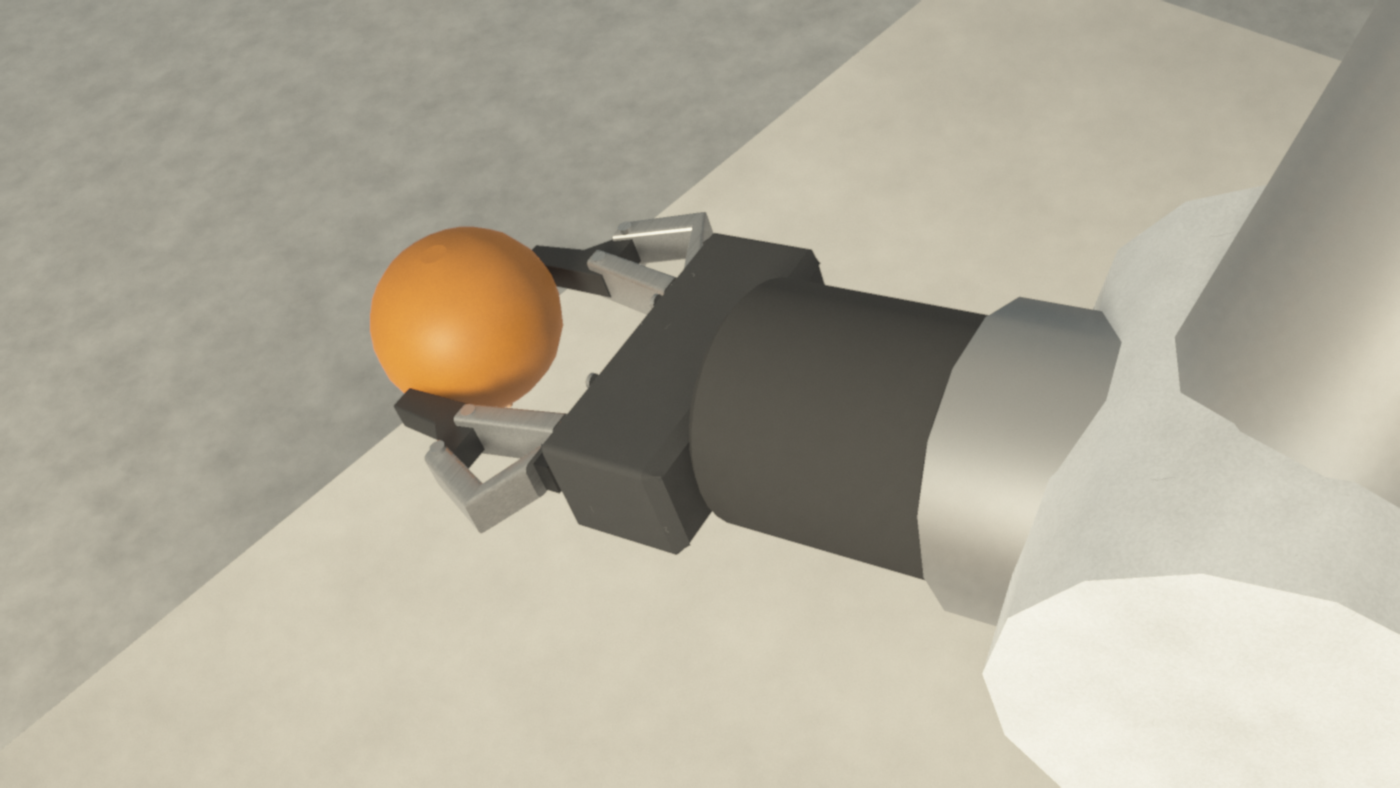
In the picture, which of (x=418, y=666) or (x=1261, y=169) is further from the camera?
(x=1261, y=169)

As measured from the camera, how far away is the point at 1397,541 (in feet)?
1.009

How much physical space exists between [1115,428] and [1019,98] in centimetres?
69.0

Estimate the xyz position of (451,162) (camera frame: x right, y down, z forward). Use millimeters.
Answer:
(-385, -359, 2510)

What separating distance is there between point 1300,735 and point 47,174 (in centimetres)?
262.5

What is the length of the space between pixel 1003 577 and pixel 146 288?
7.300 feet

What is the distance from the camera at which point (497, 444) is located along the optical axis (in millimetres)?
470

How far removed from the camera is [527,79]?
2633 mm

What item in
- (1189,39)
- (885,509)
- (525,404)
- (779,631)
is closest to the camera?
(885,509)

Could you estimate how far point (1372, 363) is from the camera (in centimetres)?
30.0

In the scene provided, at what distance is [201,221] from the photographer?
2.494 meters

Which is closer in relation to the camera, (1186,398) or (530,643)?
(1186,398)

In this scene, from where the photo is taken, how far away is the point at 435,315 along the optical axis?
47.7 centimetres

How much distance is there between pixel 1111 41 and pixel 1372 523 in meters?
0.772

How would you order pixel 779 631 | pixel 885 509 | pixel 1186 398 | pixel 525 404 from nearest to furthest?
pixel 1186 398 < pixel 885 509 < pixel 779 631 < pixel 525 404

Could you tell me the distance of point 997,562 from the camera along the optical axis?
1.219ft

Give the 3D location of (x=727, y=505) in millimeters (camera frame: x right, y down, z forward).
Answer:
(7, 29, 428)

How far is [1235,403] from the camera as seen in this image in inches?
12.81

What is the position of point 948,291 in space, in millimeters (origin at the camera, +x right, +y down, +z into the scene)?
(137, -57, 894)

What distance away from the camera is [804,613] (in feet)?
2.499

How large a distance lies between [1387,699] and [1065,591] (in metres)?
0.063

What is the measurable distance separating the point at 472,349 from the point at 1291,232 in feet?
0.809

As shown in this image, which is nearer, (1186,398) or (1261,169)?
(1186,398)
